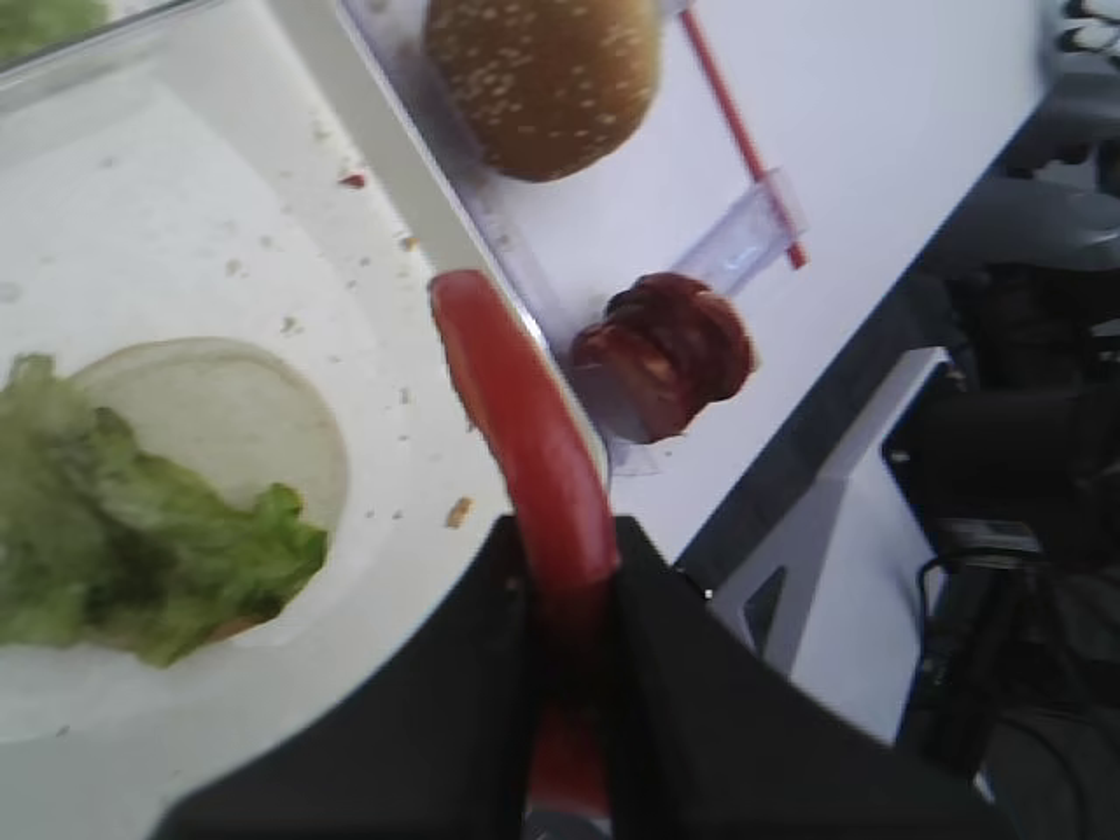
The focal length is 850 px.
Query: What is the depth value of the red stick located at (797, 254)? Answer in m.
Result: Looks like 0.46 m.
